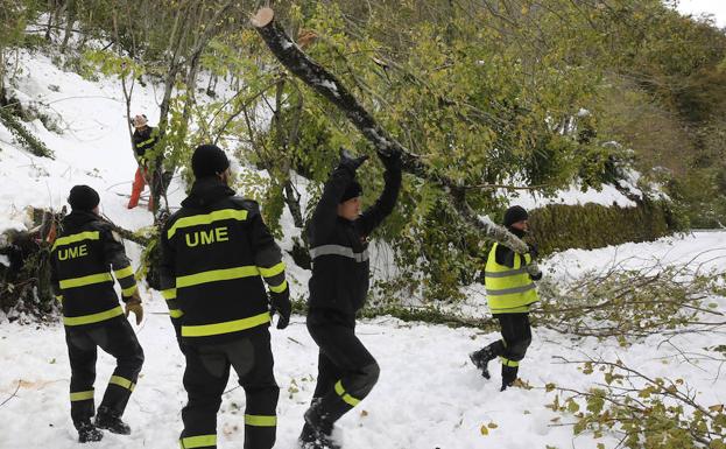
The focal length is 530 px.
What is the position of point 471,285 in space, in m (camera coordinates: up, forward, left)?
(-1.25, 10.86, -2.24)

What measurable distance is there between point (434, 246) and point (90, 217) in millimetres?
6728

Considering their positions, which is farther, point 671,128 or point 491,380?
point 671,128

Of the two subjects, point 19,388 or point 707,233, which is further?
point 707,233

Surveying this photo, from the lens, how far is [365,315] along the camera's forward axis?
318 inches

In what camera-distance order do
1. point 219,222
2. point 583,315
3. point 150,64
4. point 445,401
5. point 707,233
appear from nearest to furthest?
1. point 219,222
2. point 445,401
3. point 583,315
4. point 150,64
5. point 707,233

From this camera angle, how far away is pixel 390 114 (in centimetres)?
517

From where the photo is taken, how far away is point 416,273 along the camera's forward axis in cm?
1002

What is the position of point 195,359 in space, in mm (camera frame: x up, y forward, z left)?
(-752, 2928, 934)

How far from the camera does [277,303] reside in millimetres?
3141

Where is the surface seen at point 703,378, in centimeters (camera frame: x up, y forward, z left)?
(-143, 489, -317)

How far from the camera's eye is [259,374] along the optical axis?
2951 millimetres

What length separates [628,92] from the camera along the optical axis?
10500 mm

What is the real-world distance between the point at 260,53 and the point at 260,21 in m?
4.43

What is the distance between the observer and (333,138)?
17.2ft

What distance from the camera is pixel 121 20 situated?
18000 mm

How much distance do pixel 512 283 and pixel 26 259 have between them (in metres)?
5.50

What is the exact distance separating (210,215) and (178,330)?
93cm

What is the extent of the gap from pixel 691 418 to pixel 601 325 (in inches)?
114

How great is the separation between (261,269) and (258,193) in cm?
530

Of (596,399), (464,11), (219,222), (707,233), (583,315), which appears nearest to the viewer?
(219,222)

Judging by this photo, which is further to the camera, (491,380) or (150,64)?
(150,64)

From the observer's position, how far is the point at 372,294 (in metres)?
9.77
